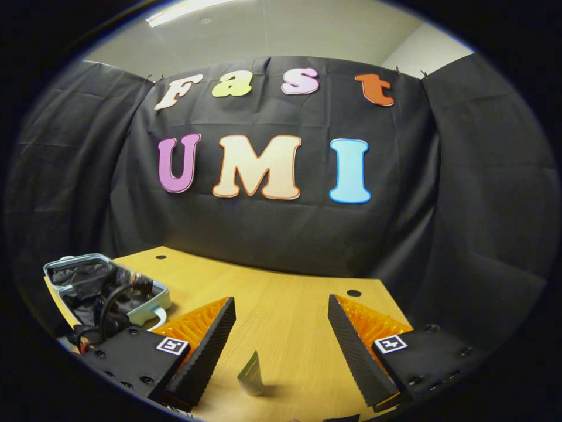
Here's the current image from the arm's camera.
lens-to-point at (x=151, y=103) distance - 835 mm
est. distance the point at (x=151, y=103) to the point at (x=274, y=196) - 1152 mm
which nearer the point at (x=346, y=145) vs the point at (x=205, y=315) - the point at (x=205, y=315)
nearer item, the point at (x=326, y=228) vs the point at (x=249, y=343) - the point at (x=249, y=343)
